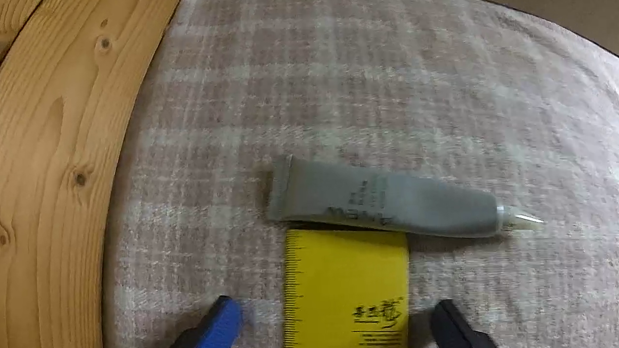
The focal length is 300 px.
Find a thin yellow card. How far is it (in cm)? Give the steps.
Pixel: (346, 281)
Opposite edges: (284, 316), (408, 318)
Size in the image = sqrt((408 - 284)**2 + (318 - 316)**2) = 124 px
True size ~ 5.9 cm
Distance from the camera = focal length * true size / size in the image = 300 * 5.9 / 124 = 14.3 cm
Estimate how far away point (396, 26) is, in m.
0.179
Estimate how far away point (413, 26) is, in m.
0.180
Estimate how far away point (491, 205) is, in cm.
13.5
